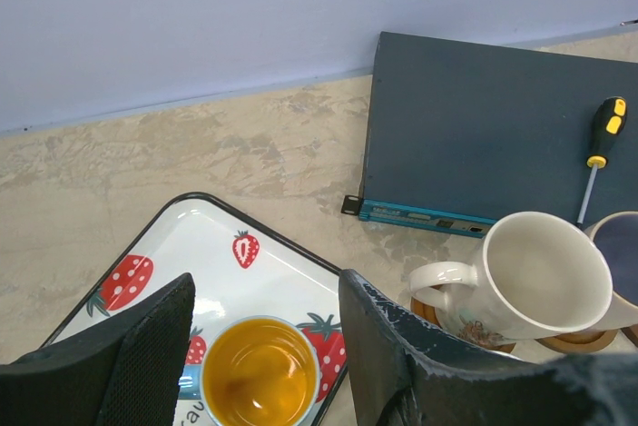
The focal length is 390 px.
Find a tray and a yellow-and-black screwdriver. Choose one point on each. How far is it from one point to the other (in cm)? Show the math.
Tray: pixel (260, 276), depth ≈ 43.0 cm
Yellow-and-black screwdriver: pixel (608, 122), depth ≈ 45.0 cm
Offset across the image ≈ 44.1 cm
Depth offset = 45.0 − 43.0 = 2.0 cm
Straight-line distance = √(offset across the image² + depth offset²) = √(44.1² + 2.0²) = 44.1 cm
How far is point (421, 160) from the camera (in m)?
0.46
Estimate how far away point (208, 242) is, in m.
0.45
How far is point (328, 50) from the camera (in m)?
0.57
